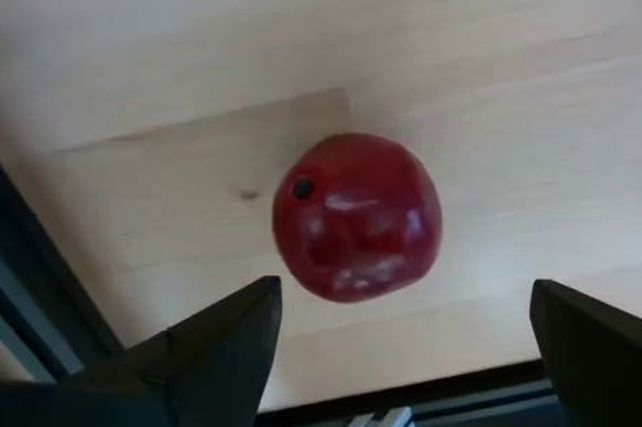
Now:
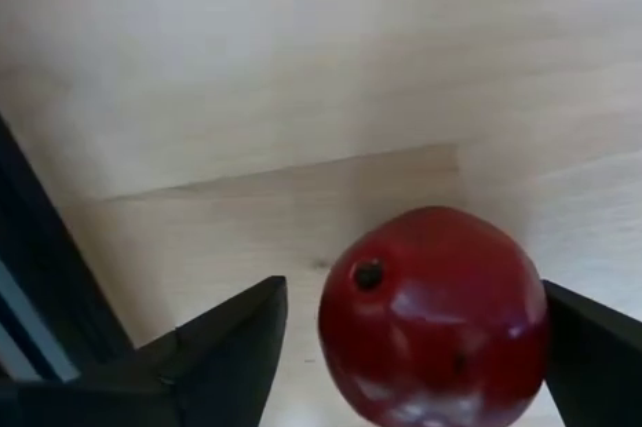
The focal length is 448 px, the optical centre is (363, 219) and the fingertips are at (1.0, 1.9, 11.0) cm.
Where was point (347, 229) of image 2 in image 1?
[265, 162]
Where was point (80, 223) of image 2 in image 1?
[30, 181]
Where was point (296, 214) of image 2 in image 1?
[221, 153]
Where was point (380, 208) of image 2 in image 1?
[290, 144]
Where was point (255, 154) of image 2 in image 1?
[182, 105]
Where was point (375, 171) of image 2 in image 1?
[282, 114]
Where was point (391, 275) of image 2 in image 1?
[321, 184]
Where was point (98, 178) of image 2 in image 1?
[43, 134]
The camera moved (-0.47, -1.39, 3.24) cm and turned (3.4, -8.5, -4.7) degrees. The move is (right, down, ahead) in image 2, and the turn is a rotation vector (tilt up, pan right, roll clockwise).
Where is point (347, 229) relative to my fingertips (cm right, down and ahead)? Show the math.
Same point in image 1: (265, 162)
Lens distortion: small
With the camera's turn undone = (265, 162) rotated by (-3.4, 8.5, 4.7) degrees = (337, 185)
Parallax in y = 185 - 229 = -44 px
Pixels from centre = 185 - 219 = -34 px
Depth = (focal length * move down - pixels from centre * move ahead) / parallax = (448 * (-1.39) - (-34) * 3.24) / (-44) = (-622.72 - (-110.16)) / (-44) = -512.56 / (-44) = 11.6 cm
Right of the camera = (x - centre x) * depth / focal length = (347 - 363) * 11.6 / 448 = -0.4 cm
Down from the camera = (y - centre y) * depth / focal length = (229 - 219) * 11.6 / 448 = 0.3 cm
From the fingertips = (right, down, depth) - fingertips = (-0.4, 0.3, 11.6) - (1.0, 1.9, 11.0) = (-1.4, -1.6, 0.6) cm
Is that point where the fingertips would close? maybe
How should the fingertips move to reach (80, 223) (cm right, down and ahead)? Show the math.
Same point in image 1: (30, 181)
Lens distortion: small
With the camera's turn undone = (30, 181) rotated by (-3.4, 8.5, 4.7) degrees = (127, 188)
Parallax in x = 127 - 80 = 47 px
Pixels from centre = 127 - 363 = -236 px
Depth = (focal length * move right - pixels from centre * move ahead) / parallax = (448 * (-0.47) - (-236) * 3.24) / 47 = (-210.56 - (-764.64)) / 47 = 554.08 / 47 = 11.8 cm
Right of the camera = (x - centre x) * depth / focal length = (80 - 363) * 11.8 / 448 = -7.5 cm
Down from the camera = (y - centre y) * depth / focal length = (223 - 219) * 11.8 / 448 = 0.1 cm
From the fingertips = (right, down, depth) - fingertips = (-7.5, 0.1, 11.8) - (1.0, 1.9, 11.0) = (-8.5, -1.8, 0.8) cm
Is that point where the fingertips would close? no
